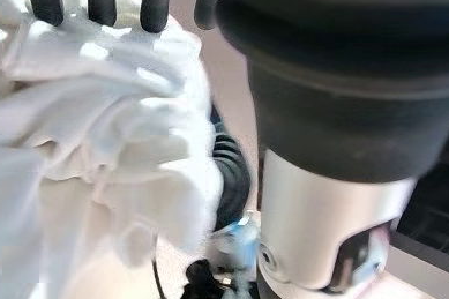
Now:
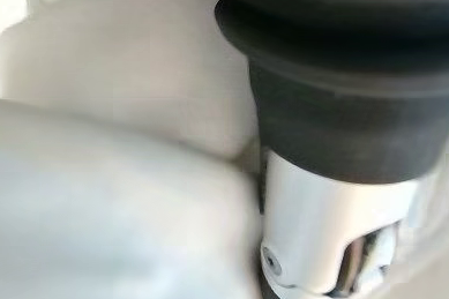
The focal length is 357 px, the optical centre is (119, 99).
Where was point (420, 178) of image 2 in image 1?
moved
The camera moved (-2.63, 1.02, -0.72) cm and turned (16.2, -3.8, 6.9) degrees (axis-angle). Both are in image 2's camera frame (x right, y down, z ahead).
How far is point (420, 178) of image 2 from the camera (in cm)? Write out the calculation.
In image 1: it moved, so can't triangulate
Depth by eye ≈ 6.8 cm
